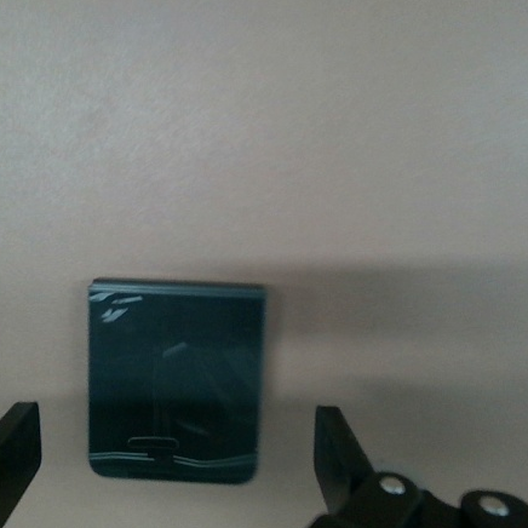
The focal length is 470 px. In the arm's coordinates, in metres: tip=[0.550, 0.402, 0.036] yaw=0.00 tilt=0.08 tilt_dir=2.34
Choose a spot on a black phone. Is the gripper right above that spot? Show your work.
Black phone: at (174, 378)
Where the gripper would land: (189, 387)
Gap right in the picture ≈ -0.006 m
Gap up in the picture ≈ 0.004 m
Picture right, in the arm's axes = (cos(yaw), sin(yaw)) = (cos(0.00), sin(0.00)) = (1.000, 0.000)
Picture up, in the arm's axes = (-sin(yaw), cos(yaw)) = (0.000, 1.000)
Move = gap right * picture right + gap up * picture up = -0.006 * (1.000, 0.000) + 0.004 * (0.000, 1.000) = (-0.006, 0.004) m
New position = tip + move = (0.550, 0.402) + (-0.006, 0.004) = (0.544, 0.406) m
Distance to move = sqrt((-0.006)^2 + 0.004^2) = 0.007 m
Lined up (within 0.02 m)? 0.007 < 0.02, so yes
